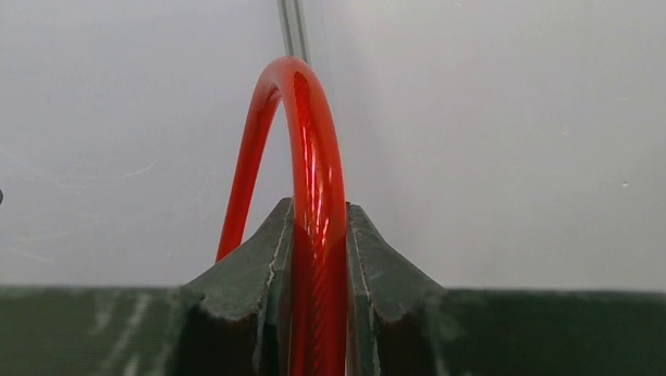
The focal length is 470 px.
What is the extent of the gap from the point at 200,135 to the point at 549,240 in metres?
0.51

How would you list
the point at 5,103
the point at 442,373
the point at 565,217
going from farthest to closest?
the point at 565,217, the point at 5,103, the point at 442,373

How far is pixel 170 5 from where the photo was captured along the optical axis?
0.62 metres

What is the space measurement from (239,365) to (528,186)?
24.85 inches

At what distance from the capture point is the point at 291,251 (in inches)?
4.23

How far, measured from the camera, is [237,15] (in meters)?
0.70

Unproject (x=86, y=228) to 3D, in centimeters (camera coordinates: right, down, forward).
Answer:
(-31.2, 5.1, 59.5)

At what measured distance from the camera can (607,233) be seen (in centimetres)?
57.9

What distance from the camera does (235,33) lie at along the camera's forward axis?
0.70 m

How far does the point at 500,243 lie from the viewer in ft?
2.25

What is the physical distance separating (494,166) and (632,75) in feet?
0.66

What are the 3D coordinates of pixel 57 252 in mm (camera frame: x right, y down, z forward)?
(-337, 79, 574)

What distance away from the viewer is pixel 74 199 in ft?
1.89

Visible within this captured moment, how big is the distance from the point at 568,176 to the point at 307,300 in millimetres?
559

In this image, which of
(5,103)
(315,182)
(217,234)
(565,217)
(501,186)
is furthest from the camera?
(217,234)

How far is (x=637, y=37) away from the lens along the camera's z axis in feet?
1.57

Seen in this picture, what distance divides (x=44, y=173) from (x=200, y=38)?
0.27 metres

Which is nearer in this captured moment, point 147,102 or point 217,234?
point 147,102

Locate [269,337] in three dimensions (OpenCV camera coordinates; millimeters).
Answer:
(-9, 22, 70)

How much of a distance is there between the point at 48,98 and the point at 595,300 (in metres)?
0.62

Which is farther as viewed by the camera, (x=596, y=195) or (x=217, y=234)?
(x=217, y=234)

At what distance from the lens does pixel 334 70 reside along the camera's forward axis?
766 millimetres

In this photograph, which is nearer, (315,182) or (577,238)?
(315,182)
